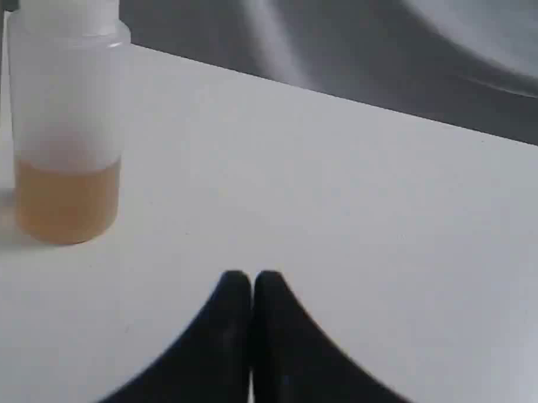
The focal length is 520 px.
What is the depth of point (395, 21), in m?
1.23
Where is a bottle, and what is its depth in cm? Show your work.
Location: (67, 127)
Endpoints: (12, 122), (122, 122)
Span in the image = 122 - 12 = 110 px
True span ≈ 6.6 cm
Distance = focal length * true span / span in the image = 520 * 6.6 / 110 = 31.2 cm
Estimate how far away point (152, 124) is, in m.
0.54
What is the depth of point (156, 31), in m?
1.29
